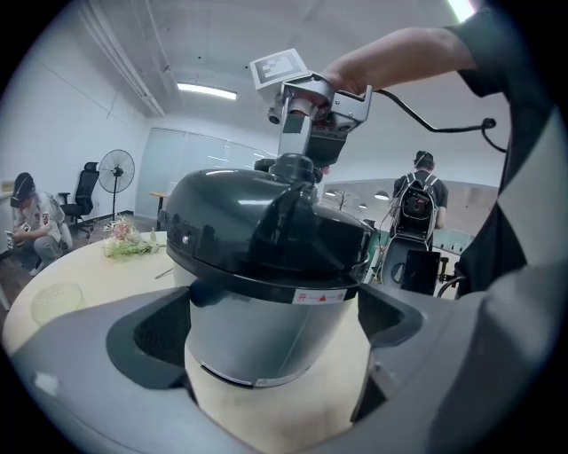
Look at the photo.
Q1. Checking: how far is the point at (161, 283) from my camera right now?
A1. Its depth is about 25 centimetres.

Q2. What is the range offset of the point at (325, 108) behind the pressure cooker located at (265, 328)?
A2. Just about 6 centimetres.

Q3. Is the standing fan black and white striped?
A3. No, the standing fan is dark all over.

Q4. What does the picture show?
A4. A fisheye view of a dark-lidded cooker on a light round table, with someone's arm holding a gripper device above it and two other people in the room.

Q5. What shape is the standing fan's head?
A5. Round

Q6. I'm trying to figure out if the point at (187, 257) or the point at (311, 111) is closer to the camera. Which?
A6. The point at (187, 257) is nearer.

